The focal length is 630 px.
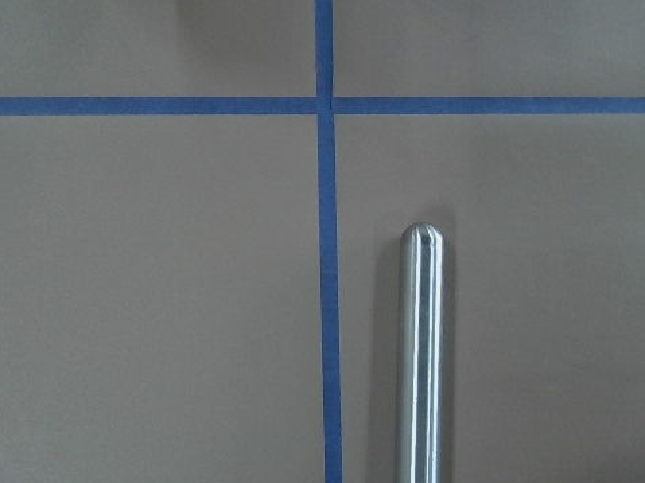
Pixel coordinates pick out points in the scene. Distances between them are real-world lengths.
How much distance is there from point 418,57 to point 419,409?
0.197 m

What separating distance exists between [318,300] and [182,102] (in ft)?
0.432

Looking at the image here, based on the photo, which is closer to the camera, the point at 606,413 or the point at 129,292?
the point at 129,292

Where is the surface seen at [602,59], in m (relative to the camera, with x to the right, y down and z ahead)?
(0.163, -0.106, 0.363)

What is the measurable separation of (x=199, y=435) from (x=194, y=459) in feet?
0.044

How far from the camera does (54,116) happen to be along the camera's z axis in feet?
1.101

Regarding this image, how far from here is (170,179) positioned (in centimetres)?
34.1

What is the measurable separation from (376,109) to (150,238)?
0.144 m

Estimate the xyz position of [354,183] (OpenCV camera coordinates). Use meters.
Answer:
(0.018, -0.032, 0.350)

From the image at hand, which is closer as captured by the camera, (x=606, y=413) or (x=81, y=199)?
(x=81, y=199)

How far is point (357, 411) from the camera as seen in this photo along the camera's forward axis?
35.0 cm

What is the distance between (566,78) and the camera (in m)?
0.361

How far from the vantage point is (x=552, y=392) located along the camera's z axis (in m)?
0.361

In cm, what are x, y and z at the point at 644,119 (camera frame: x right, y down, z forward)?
(18.9, -7.2, 36.5)

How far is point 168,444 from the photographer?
341 millimetres

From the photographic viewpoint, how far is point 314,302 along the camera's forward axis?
0.348 m

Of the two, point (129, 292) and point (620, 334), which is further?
point (620, 334)

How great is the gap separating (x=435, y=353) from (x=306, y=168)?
0.408ft

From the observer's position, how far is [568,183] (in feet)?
1.186

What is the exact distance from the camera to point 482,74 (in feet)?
1.170

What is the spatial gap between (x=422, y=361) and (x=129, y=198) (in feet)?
0.597
